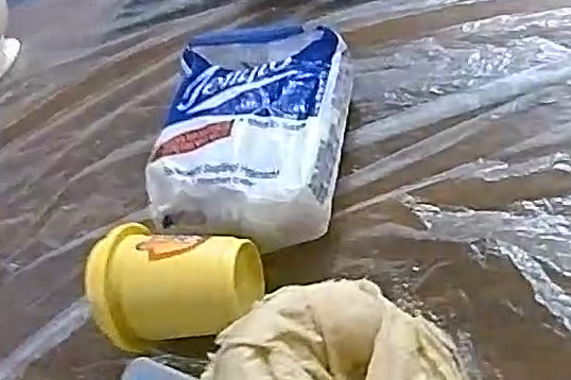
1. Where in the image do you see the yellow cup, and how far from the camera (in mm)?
(170,298), 157 millimetres
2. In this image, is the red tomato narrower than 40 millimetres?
I don't see the red tomato anywhere in the frame.
